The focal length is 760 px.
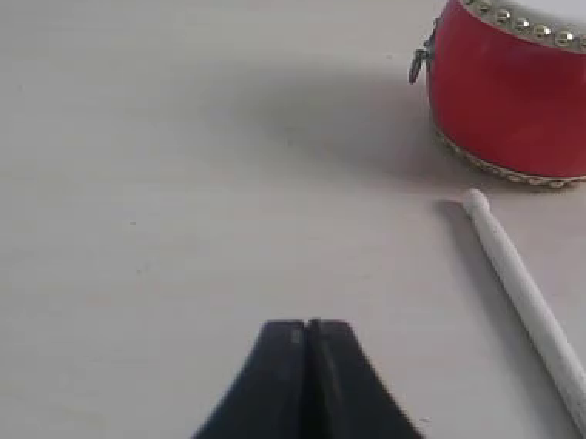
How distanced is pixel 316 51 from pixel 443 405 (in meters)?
0.328

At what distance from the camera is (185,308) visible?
36.6 centimetres

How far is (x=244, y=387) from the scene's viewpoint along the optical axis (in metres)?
0.094

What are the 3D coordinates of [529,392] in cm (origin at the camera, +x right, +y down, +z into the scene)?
(10.6, 7.7, 34.4)

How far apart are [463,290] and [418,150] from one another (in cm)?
12.6

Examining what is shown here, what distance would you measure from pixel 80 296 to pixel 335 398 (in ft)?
0.969

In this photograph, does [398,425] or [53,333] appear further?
[53,333]

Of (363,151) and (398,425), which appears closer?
(398,425)

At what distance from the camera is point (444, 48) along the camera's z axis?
450mm

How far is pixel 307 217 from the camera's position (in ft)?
1.395

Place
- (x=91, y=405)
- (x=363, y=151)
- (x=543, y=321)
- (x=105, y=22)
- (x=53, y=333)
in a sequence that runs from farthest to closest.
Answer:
(x=105, y=22) > (x=363, y=151) > (x=543, y=321) > (x=53, y=333) > (x=91, y=405)

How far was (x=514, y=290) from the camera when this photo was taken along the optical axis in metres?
0.393

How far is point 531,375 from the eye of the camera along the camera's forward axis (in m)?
0.352

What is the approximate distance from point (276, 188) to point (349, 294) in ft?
0.301

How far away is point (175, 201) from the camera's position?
1.405 ft

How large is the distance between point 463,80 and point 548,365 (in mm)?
171

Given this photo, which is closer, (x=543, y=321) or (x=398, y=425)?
(x=398, y=425)

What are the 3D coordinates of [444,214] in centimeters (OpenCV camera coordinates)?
(8.8, -0.3, 43.7)

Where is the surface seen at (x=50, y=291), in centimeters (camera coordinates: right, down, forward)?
(-11.6, 3.4, 36.9)

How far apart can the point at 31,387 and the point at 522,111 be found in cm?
28.9

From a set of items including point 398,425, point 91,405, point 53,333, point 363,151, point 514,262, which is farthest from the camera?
point 363,151

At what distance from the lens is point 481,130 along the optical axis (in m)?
0.450

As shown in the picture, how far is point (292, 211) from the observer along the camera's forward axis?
16.88 inches
